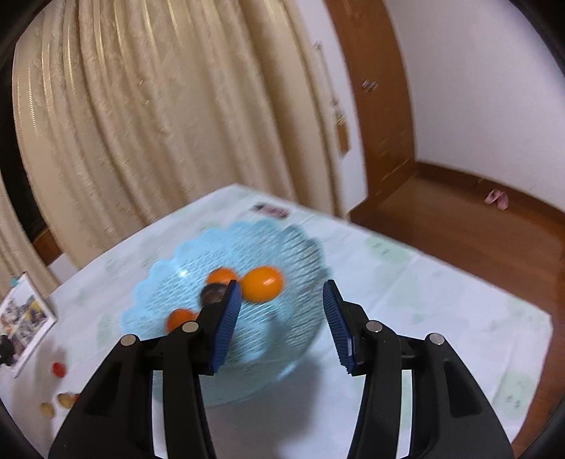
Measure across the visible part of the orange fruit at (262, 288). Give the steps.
Physical span ≈ 3.5 cm
Endpoints: (260, 266), (264, 302)
Apparent span = √((264 - 260)² + (302 - 266)²) = 36 px
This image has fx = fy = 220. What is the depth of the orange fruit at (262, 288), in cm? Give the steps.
Distance = focal length × physical span / apparent span = 220 × 3.5 / 36 = 21.4 cm
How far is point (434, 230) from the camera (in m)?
1.278
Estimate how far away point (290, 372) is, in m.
0.147
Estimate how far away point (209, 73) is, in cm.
56.7
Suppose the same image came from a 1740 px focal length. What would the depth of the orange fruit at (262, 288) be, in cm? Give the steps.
Distance = focal length × physical span / apparent span = 1740 × 3.5 / 36 = 169.2 cm
